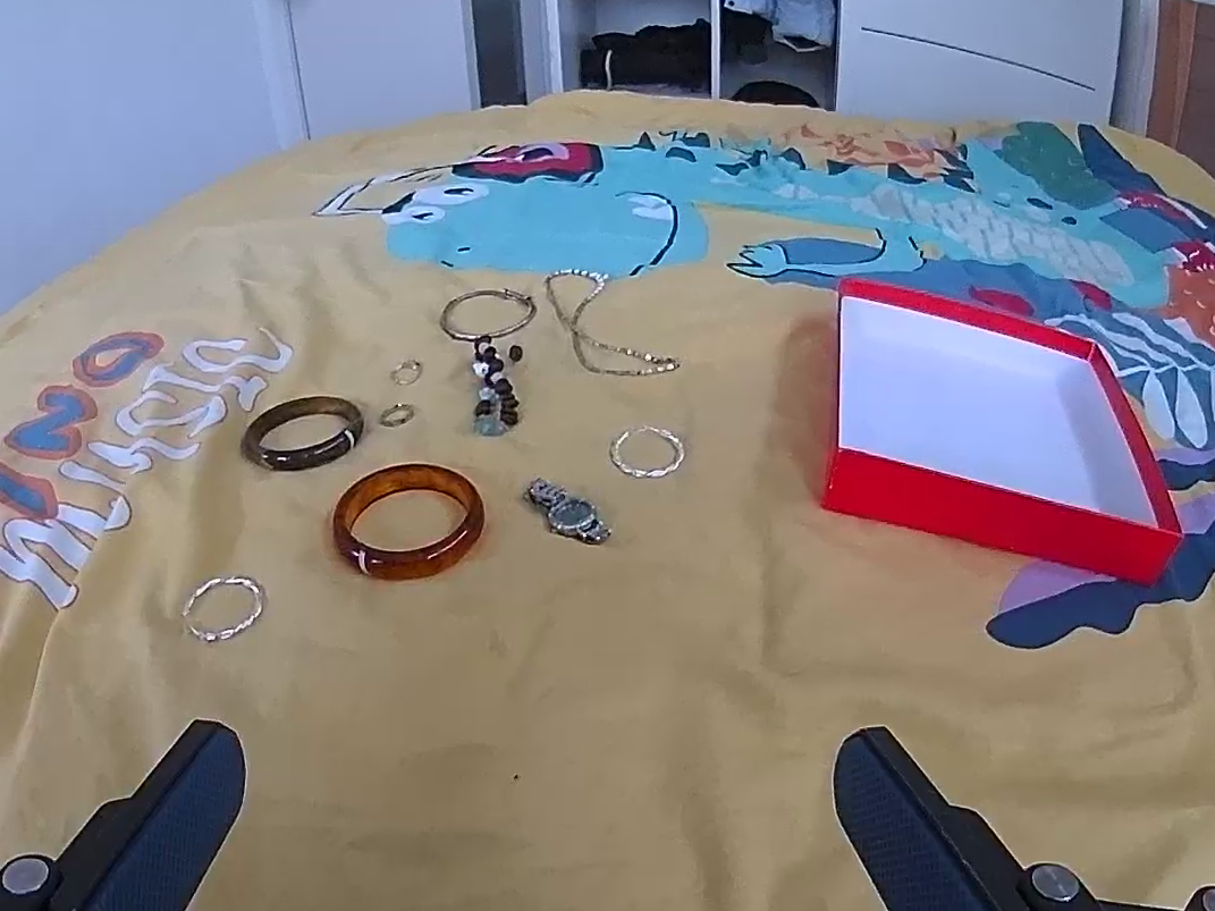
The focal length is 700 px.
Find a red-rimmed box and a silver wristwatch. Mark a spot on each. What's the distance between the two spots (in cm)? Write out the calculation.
Red-rimmed box: pixel (987, 427), depth ≈ 37.0 cm
Silver wristwatch: pixel (571, 514), depth ≈ 34.2 cm
Gap in the image plane ≈ 27.0 cm
Depth gap = 37.0 - 34.2 = 2.8 cm
Total distance = sqrt(gap in the image plane^2 + depth gap^2) = sqrt(27.0^2 + 2.8^2) = 27.1 cm
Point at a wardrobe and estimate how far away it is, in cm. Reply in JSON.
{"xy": [1000, 22], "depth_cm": 101.9}
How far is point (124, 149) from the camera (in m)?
1.527
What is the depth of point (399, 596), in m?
0.307
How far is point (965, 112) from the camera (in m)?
1.197
